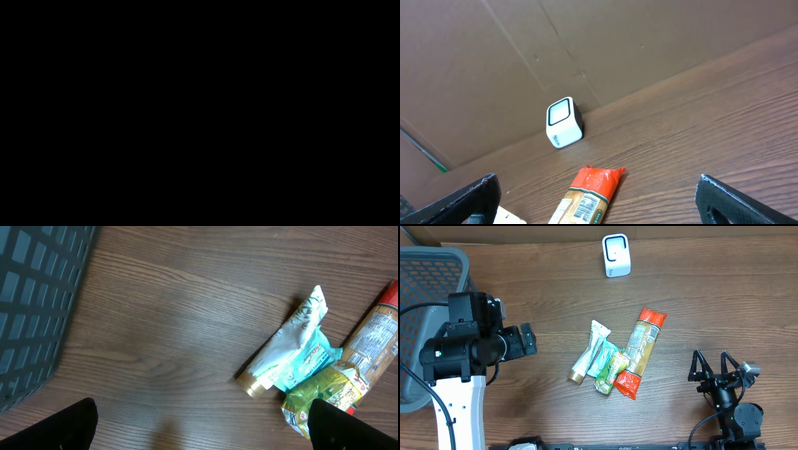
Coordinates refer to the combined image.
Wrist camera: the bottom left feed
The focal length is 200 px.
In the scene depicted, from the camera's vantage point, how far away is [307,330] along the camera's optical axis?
31.8cm

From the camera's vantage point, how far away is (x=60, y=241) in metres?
0.224

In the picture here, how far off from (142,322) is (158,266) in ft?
0.332

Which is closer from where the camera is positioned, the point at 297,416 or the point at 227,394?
the point at 297,416

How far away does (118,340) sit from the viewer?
0.345 meters

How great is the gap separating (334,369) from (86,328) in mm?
415

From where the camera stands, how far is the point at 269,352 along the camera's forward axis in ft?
1.108

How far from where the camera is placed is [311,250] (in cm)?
36.8

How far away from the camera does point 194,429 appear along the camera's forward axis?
14.33 inches

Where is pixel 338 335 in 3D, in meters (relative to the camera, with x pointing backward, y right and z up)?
(-0.380, 0.263, 0.005)

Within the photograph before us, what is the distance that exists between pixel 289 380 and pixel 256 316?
12.4 centimetres

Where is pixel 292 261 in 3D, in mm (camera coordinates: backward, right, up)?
(-366, 168, 141)

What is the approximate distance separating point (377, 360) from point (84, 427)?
44.5 centimetres

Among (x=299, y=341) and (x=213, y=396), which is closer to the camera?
(x=299, y=341)

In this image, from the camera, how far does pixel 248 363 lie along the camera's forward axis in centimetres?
36.6

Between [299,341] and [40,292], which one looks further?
[299,341]

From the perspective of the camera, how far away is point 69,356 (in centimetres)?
34.0

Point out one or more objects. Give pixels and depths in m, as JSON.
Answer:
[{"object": "orange-ended packet", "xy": [375, 337], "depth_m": 0.350}]
